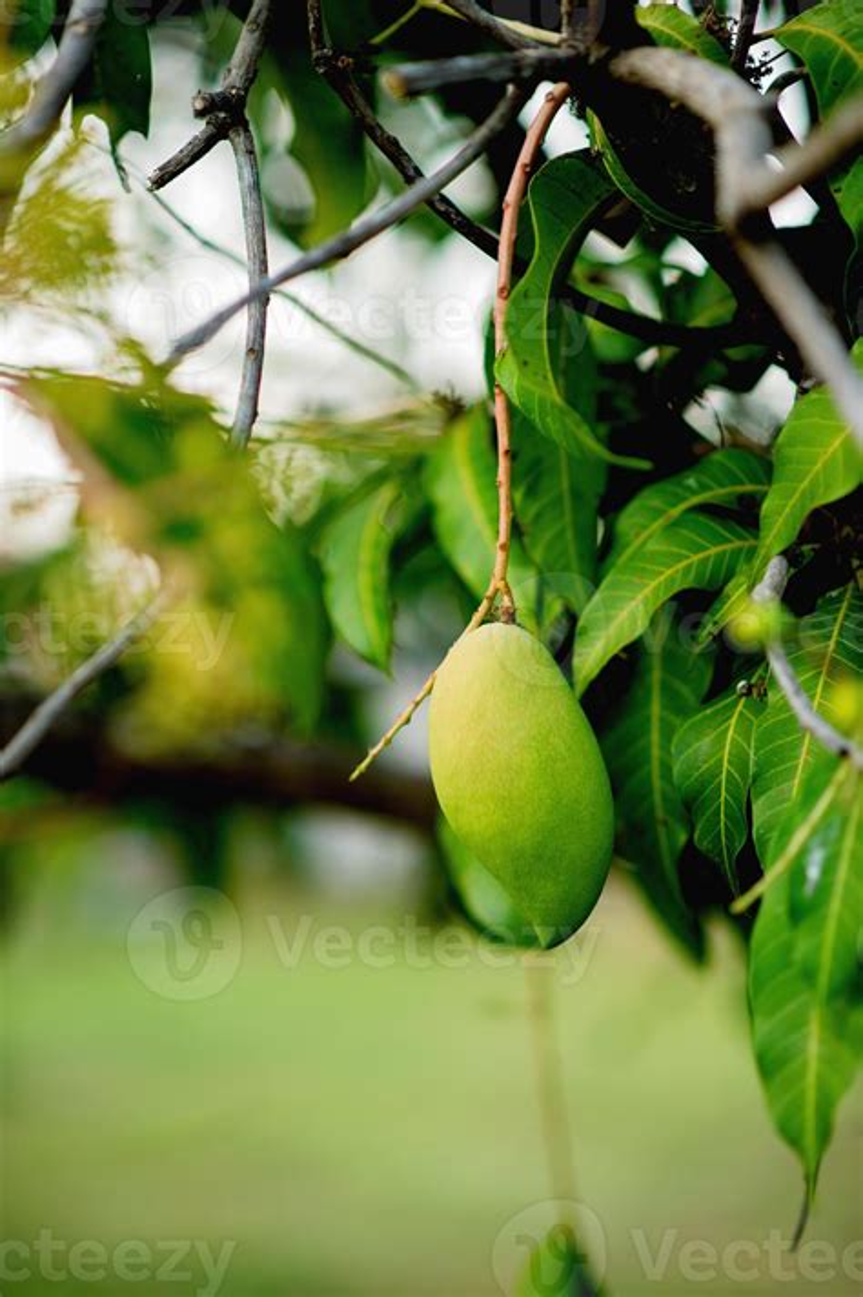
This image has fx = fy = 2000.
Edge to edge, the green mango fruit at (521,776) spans 5.6 cm.
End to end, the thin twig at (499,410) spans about 24.8 cm.
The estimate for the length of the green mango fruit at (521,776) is 10.8 cm.
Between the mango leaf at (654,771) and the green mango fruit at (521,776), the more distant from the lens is the mango leaf.
